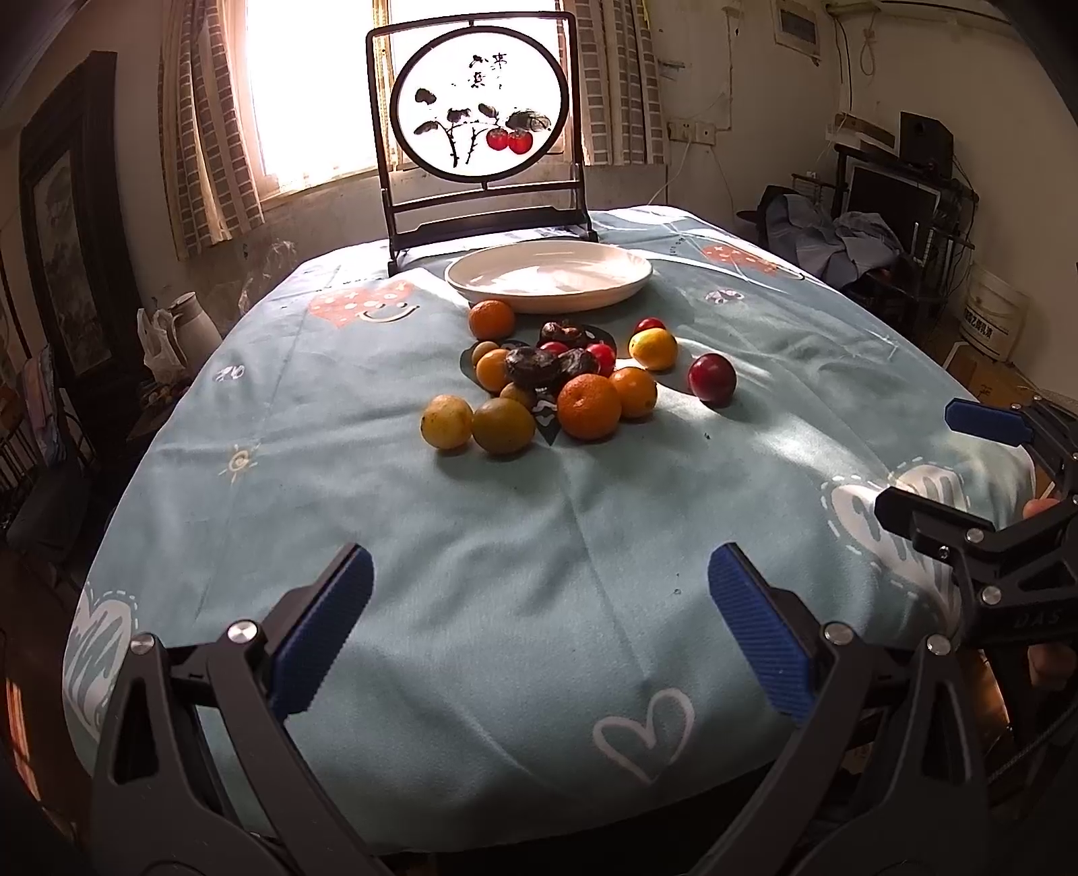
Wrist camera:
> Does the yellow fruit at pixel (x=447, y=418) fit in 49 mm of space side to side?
yes
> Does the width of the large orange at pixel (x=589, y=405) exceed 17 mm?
yes
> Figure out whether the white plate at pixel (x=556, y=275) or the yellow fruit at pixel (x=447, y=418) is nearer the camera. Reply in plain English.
That would be the yellow fruit.
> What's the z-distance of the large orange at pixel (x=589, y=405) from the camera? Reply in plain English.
Its depth is about 269 mm.
